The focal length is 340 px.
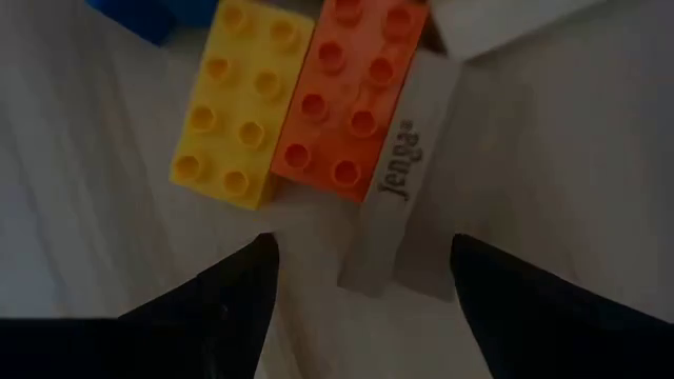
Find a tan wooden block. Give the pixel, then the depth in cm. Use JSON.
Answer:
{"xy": [404, 200], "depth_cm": 10.5}

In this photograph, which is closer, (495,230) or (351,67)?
(351,67)

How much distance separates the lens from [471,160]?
12.0cm

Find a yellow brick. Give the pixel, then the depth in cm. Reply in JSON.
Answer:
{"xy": [237, 105], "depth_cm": 10.9}

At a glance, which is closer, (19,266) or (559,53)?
(559,53)

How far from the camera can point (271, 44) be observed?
10.7 centimetres

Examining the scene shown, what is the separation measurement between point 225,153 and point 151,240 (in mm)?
56

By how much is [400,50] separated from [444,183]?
4.6 centimetres

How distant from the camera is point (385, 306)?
0.431 feet

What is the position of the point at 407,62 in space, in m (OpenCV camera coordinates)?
(0.021, -0.040, 0.104)

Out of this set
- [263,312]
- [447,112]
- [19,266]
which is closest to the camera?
[263,312]

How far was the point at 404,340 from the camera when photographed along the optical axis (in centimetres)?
13.2

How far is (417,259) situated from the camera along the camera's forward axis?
4.75 inches

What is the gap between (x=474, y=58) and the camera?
122mm

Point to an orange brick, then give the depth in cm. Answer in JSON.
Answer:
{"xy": [352, 90], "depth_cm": 10.6}

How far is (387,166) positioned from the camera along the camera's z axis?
104mm

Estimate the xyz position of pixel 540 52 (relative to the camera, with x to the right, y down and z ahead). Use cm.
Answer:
(7.2, -5.0, 12.1)

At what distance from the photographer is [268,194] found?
11.9cm

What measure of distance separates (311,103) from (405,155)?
34mm

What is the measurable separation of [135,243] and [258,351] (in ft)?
0.27
